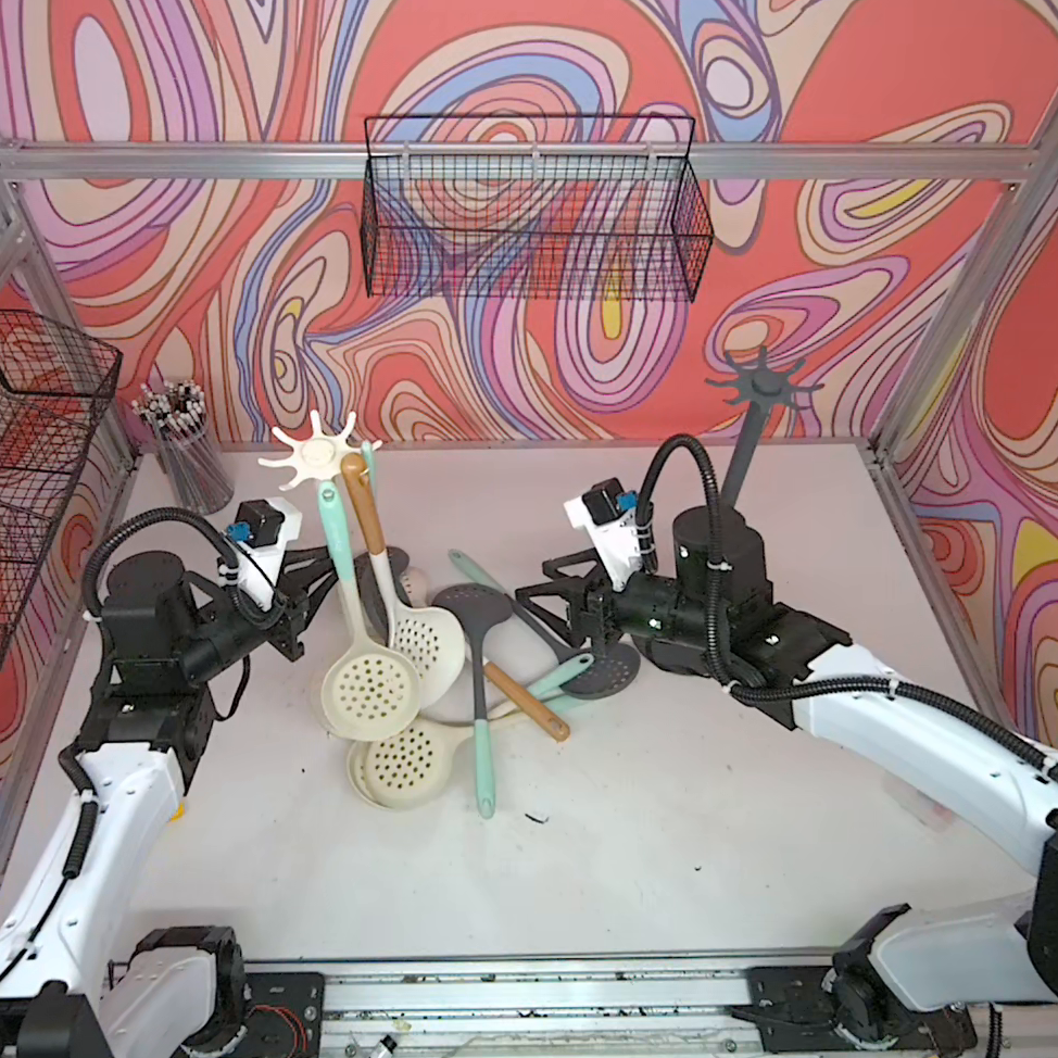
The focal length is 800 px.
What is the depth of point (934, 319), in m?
1.091
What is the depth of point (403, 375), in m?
1.156
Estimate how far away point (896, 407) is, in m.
1.206
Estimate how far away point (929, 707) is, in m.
0.523
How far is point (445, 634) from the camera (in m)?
0.878
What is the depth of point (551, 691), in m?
0.944
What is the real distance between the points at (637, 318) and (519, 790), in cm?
64.4
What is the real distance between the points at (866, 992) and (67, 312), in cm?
115.3
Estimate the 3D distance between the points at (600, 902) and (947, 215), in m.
0.907
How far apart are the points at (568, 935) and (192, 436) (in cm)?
73.7
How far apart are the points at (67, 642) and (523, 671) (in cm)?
60.9
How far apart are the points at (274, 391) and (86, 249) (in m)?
0.304
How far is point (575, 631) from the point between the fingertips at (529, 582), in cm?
8.7
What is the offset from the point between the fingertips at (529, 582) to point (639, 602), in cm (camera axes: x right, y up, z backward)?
8.9, -1.0, 8.7
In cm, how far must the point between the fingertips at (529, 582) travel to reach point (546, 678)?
22.1
